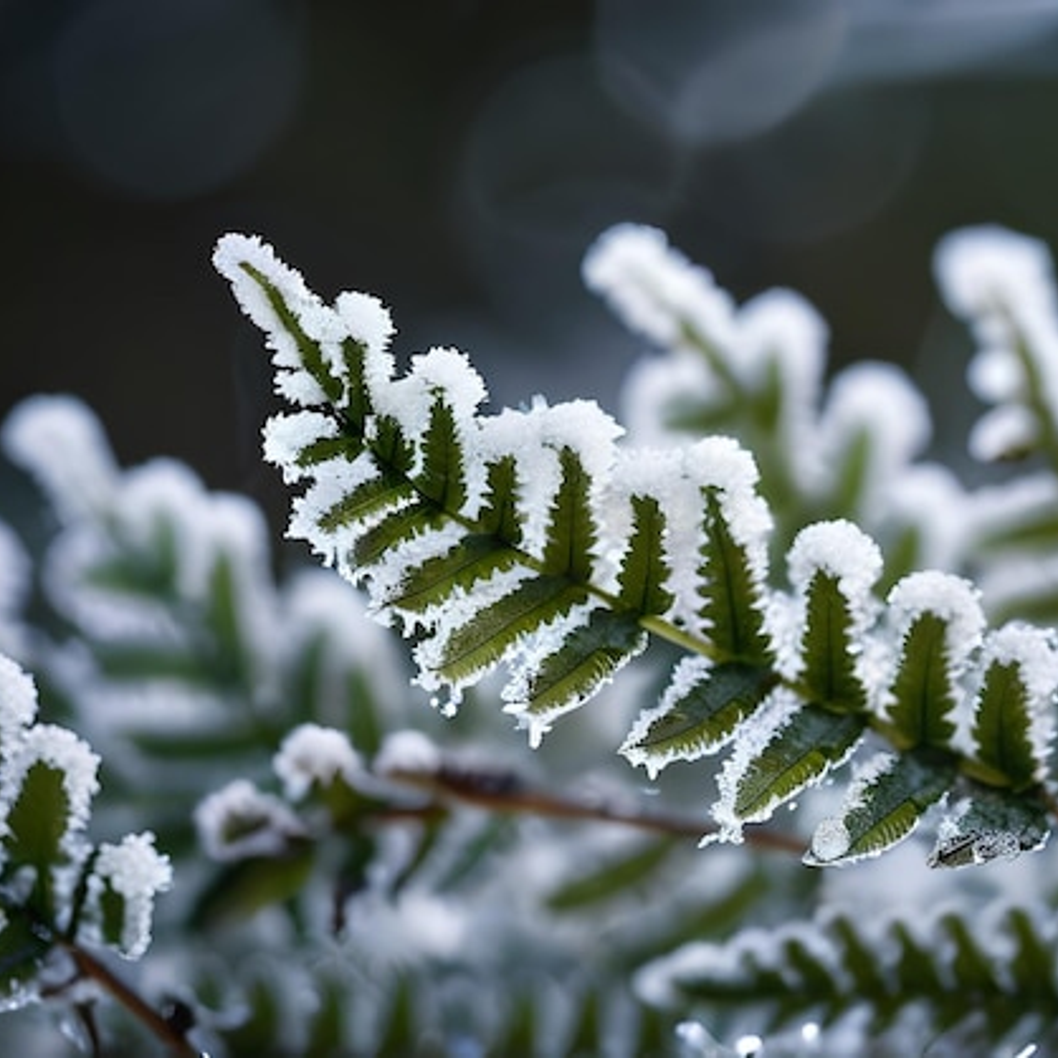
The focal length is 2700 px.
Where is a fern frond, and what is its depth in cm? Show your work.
Position in the image: (634, 578)
Edges: (216, 259), (1036, 790)
Size in the image = sqrt((1036 - 216)^2 + (790 - 259)^2) = 977 px
True size ≈ 9.5 cm
Depth = focal length * true size / size in the image = 2700 * 9.5 / 977 = 26.3 cm
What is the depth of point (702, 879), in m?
0.39
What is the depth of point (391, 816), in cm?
33.7
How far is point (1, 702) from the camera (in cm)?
26.7
